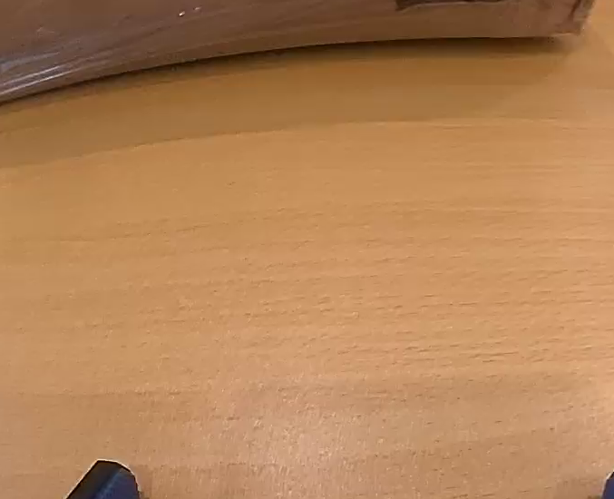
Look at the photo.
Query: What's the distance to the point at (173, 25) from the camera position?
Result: 8.6 inches
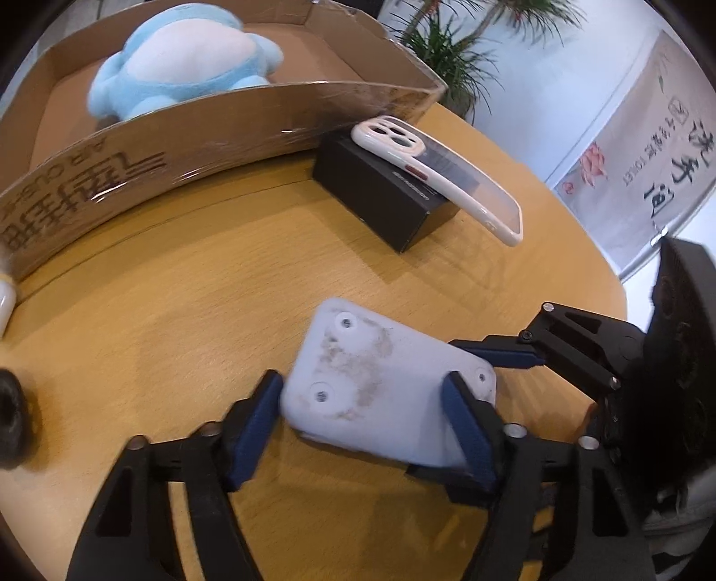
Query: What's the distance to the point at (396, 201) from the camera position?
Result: 6.6 inches
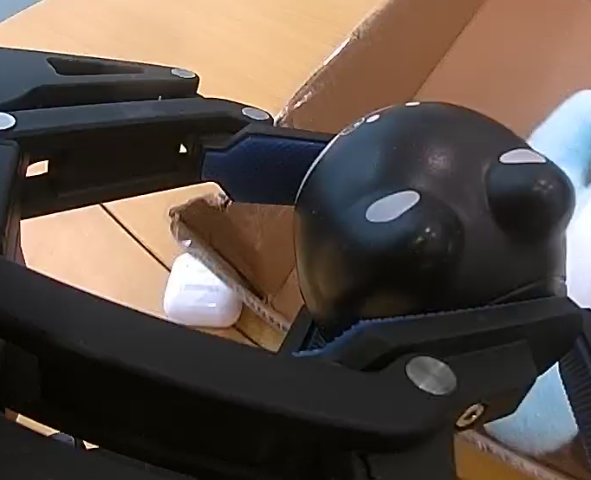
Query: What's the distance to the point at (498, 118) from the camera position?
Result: 11.5 inches
